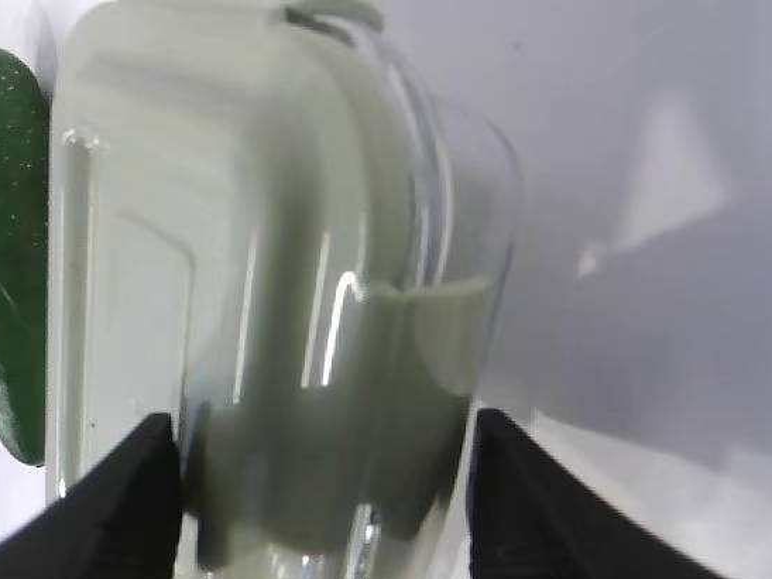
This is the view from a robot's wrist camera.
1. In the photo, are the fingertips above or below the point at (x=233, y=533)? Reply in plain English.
The fingertips appear above the point at (x=233, y=533) in the photo.
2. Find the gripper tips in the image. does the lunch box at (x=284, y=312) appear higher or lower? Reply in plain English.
In the image, the lunch box at (x=284, y=312) appears higher than the gripper tips.
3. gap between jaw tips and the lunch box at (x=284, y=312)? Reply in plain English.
The gap from the gripper tips to the lunch box at (x=284, y=312) is around 0.04m.
